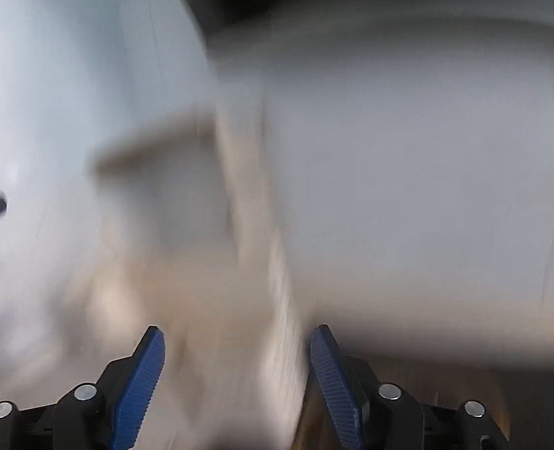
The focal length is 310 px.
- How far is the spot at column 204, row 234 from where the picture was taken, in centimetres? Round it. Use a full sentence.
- The distance from the camera to the spot at column 204, row 234 is 55 centimetres.
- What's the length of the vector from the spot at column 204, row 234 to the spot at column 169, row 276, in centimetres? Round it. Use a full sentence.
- The spot at column 169, row 276 lies at a distance from the spot at column 204, row 234 of about 32 centimetres.
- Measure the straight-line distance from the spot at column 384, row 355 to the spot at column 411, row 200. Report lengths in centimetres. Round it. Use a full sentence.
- The spot at column 384, row 355 and the spot at column 411, row 200 are 19 centimetres apart.
